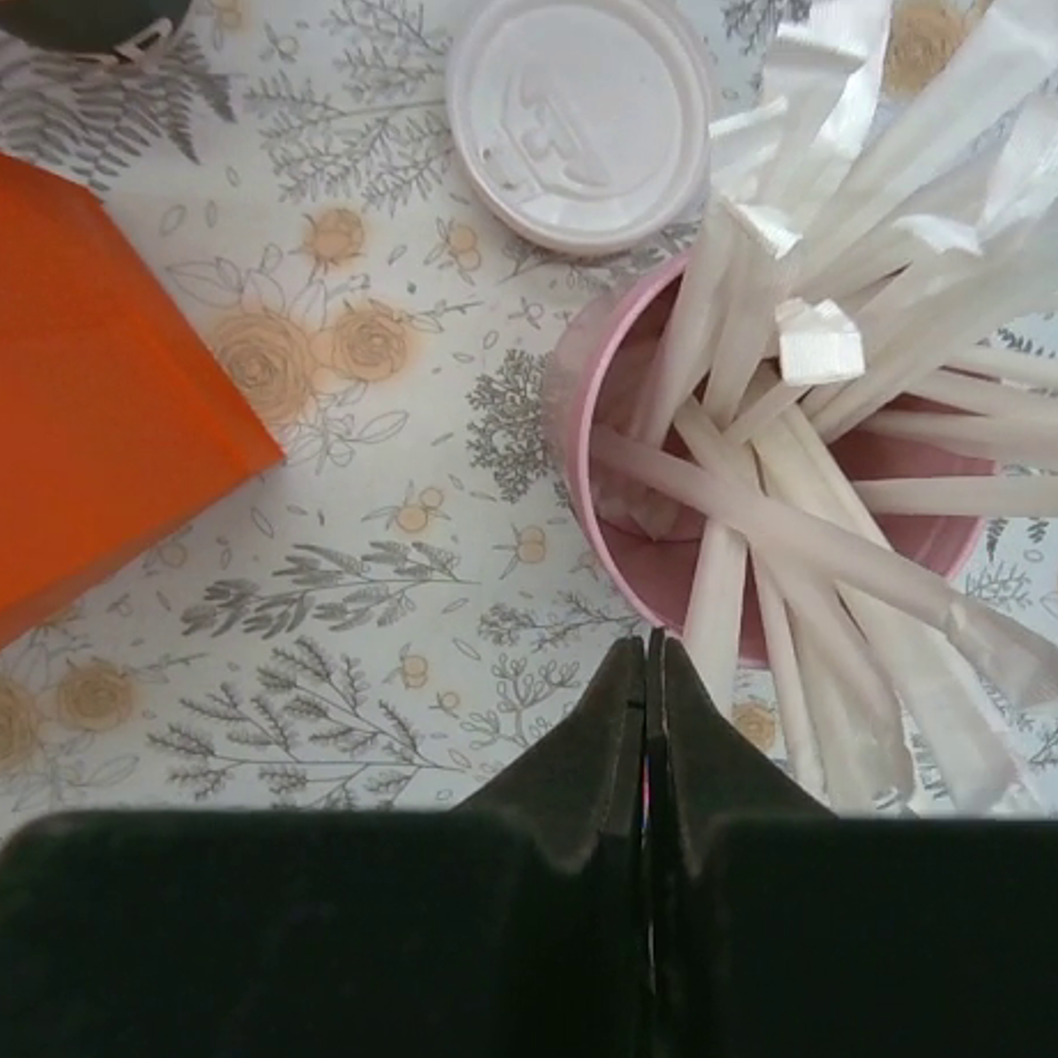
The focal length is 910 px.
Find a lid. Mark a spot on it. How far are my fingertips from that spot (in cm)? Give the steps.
Where the fingertips would meet: pixel (647, 660), depth ≈ 14.9 cm
Lid: pixel (580, 95), depth ≈ 31.2 cm
Forward = object depth - fingertip depth = 31.2 - 14.9 = 16.3 cm
Right of the fingertips ≈ -2.5 cm
Down from the fingertips ≈ -17.5 cm
Straight-line distance = √(forward² + right² + down²) = √(16.3² + (-2.5)² + (-17.5)²) = 24.0 cm
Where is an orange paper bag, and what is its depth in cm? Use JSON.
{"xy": [81, 417], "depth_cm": 20.8}
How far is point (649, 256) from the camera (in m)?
0.344
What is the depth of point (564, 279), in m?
0.342
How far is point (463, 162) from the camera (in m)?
0.297
